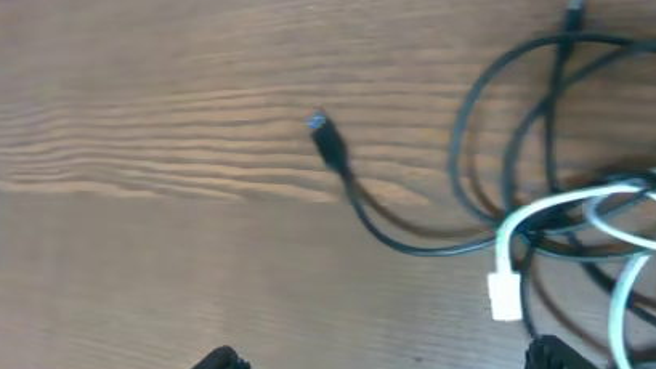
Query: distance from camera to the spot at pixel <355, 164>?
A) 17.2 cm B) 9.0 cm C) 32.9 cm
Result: C
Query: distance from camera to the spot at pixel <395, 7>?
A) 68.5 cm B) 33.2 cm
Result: B
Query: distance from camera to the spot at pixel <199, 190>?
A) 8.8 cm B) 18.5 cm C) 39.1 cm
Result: C
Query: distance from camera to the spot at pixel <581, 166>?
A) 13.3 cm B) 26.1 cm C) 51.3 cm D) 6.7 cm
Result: B
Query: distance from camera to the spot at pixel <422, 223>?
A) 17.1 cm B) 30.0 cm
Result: B
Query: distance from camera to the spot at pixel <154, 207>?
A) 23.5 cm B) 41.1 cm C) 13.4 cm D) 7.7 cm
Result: B
